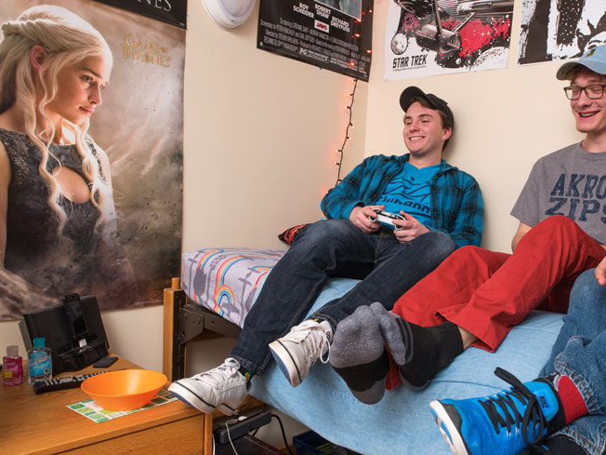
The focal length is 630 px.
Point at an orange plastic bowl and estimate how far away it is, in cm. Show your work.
Position in the image: (124, 389)
Opposite edges: (83, 391), (166, 381)
Size in pixels = sqrt((166 - 83)^2 + (391 - 381)^2) = 84 px
Physical size: about 19.6 cm
Depth = focal length * physical size / size in pixels = 630 * 19.6 / 84 = 147.0 cm
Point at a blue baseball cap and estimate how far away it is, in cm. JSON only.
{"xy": [603, 62], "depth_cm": 174.7}
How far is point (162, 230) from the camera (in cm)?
200.6
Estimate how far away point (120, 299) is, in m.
1.931
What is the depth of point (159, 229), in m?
1.999
